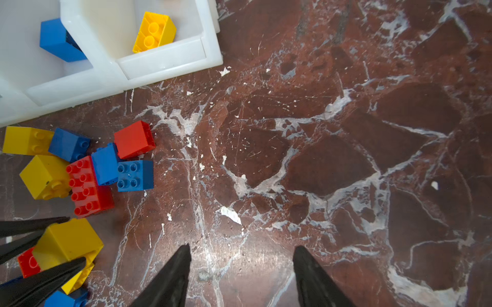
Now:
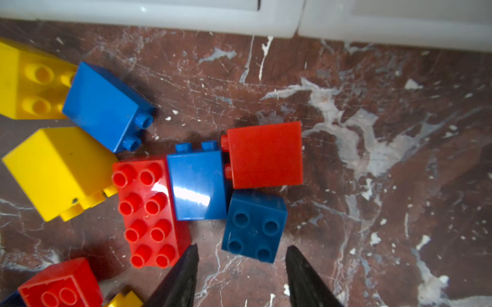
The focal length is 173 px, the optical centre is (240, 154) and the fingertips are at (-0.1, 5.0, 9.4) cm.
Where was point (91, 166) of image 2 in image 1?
[58, 169]
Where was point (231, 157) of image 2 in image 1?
[116, 145]
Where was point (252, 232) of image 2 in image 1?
[127, 176]
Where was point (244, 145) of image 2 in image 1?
[120, 138]
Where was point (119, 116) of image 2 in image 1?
[70, 143]
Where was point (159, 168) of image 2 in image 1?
[87, 161]
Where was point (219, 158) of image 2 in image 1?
[113, 148]
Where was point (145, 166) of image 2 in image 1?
[81, 161]
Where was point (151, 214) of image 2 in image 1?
[82, 184]
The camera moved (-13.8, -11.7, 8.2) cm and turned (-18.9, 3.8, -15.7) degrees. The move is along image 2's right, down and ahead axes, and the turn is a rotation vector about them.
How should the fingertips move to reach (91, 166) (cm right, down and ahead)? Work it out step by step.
Same point in image 1: (58, 169)
Lens distortion: small
Corrected for the turn = (58, 169) rotated by (18.9, -3.8, 15.7) degrees = (27, 49)
Shift in y = 49 - 166 = -117 px
Pixels from centre = 49 - 154 = -105 px
Depth = (focal length · move down - pixels from centre · move ahead) / shift = (173 · (-11.7) - (-105) · 8.2) / (-117) = (-2024.1 - (-861)) / (-117) = -1163.1 / (-117) = 9.9 cm
Right of the camera = (x - centre x) · depth / focal length = (91 - 240) · 9.9 / 173 = -8.5 cm
Down from the camera = (y - centre y) · depth / focal length = (166 - 154) · 9.9 / 173 = 0.7 cm
Offset = (right, down, depth) - fingertips = (-8.5, 0.7, 9.9) - (-0.1, 5.0, 9.4) = (-8.4, -4.3, 0.5) cm
Is that point where the fingertips would close? no
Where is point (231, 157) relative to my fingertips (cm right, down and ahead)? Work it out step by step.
Same point in image 1: (116, 145)
Lens distortion: small
Corrected for the turn = (116, 145) rotated by (18.9, -3.8, 15.7) degrees = (99, 40)
Shift in x = 99 - 231 = -132 px
Pixels from centre = 99 - 240 = -141 px
Depth = (focal length · move right - pixels from centre · move ahead) / shift = (173 · (-13.8) - (-141) · 8.2) / (-132) = (-2387.4 - (-1156.2)) / (-132) = -1231.2 / (-132) = 9.3 cm
Right of the camera = (x - centre x) · depth / focal length = (231 - 240) · 9.3 / 173 = -0.5 cm
Down from the camera = (y - centre y) · depth / focal length = (157 - 154) · 9.3 / 173 = 0.2 cm
Offset = (right, down, depth) - fingertips = (-0.5, 0.2, 9.3) - (-0.1, 5.0, 9.4) = (-0.4, -4.8, -0.1) cm
Is that point where the fingertips would close? no
